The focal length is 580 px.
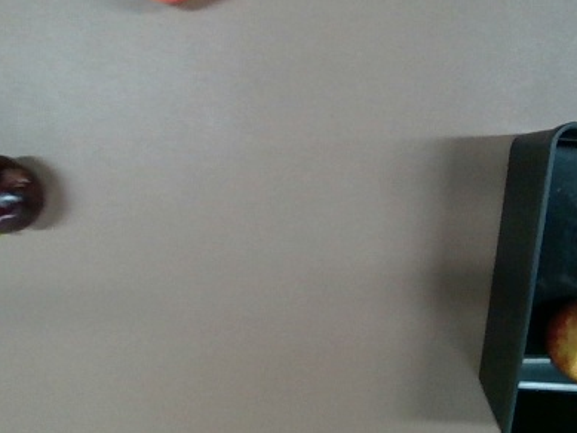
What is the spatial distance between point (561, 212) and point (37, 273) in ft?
1.47

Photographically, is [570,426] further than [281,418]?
No

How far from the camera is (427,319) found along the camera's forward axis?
492mm

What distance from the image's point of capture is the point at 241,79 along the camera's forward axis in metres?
0.46

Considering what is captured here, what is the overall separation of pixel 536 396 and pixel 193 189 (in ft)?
1.13

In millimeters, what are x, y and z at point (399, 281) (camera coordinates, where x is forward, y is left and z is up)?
(486, -95, -55)

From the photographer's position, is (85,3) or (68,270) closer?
(85,3)

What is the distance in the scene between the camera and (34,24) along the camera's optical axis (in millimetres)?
463

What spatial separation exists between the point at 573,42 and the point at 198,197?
32.3cm

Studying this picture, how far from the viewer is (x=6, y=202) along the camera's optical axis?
437mm

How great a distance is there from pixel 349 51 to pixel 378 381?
282 mm

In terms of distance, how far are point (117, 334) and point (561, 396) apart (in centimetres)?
39.5

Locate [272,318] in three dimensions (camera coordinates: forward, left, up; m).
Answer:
(0.497, 0.014, -0.089)

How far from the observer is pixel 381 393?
0.51 m

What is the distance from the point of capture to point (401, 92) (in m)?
0.46

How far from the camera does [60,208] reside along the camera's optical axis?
0.49 metres

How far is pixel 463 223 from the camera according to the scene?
47.6 cm

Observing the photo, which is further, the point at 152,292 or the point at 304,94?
the point at 152,292

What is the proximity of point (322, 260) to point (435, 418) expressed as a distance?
18.2 cm

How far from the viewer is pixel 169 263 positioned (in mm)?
492

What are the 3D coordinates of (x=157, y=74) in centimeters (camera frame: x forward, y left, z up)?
(46.6, 10.3, 11.1)
